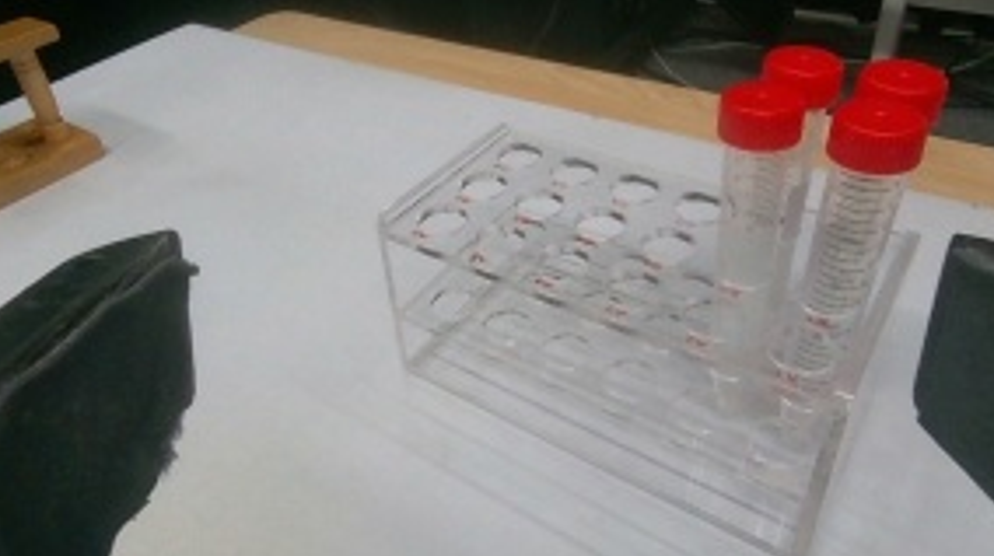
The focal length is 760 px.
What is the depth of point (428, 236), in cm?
25.6
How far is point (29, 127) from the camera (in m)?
0.48
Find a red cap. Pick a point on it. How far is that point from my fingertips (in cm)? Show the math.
Where the fingertips would meet: pixel (535, 262), depth ≈ 11.2 cm
Red cap: pixel (761, 106), depth ≈ 18.9 cm
Ahead = object depth - fingertip depth = 18.9 - 11.2 = 7.7 cm
Right of the fingertips ≈ 6.3 cm
Down from the fingertips ≈ -3.4 cm
Total distance = sqrt(ahead^2 + right^2 + down^2) = sqrt(7.7^2 + 6.3^2 + (-3.4)^2) = 10.5 cm
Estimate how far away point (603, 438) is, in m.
0.27
